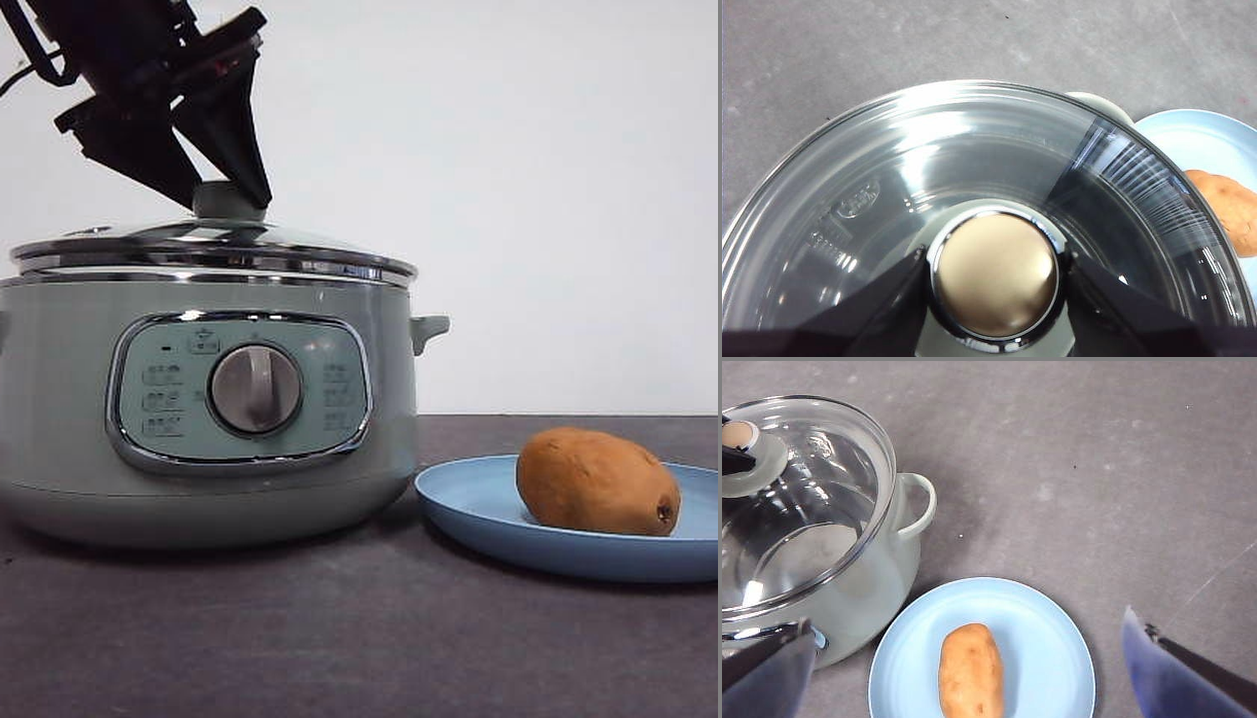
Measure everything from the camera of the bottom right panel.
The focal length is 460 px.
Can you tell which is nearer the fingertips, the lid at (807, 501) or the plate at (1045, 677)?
plate
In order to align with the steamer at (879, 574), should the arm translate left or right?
left
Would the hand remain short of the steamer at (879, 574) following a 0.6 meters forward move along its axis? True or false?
false
